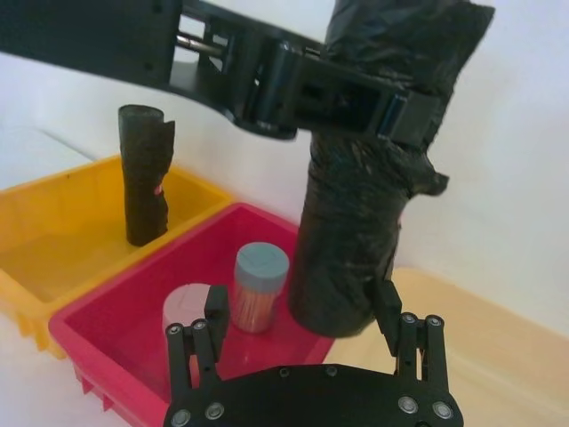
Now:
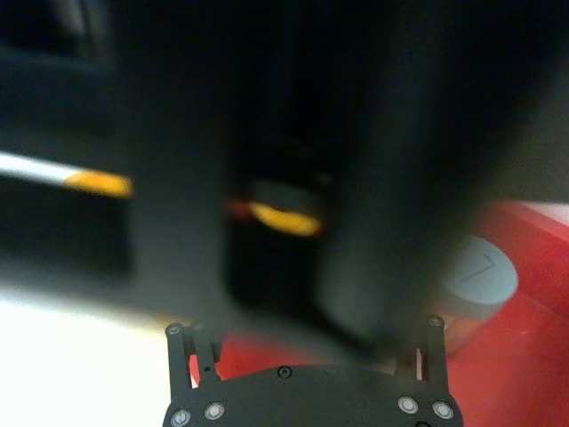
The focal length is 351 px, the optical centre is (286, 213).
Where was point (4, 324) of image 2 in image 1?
out of view
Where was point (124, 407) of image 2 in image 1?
out of view
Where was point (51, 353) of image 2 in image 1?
out of view
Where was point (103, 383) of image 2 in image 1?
out of view
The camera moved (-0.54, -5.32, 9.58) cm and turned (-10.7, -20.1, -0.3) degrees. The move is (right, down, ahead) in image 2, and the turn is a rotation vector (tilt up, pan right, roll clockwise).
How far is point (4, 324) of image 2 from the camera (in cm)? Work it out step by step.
In image 1: out of view, so can't triangulate
Depth ≈ 28.6 cm
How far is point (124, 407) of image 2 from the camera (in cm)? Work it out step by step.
In image 1: out of view, so can't triangulate
Depth ≈ 24.5 cm
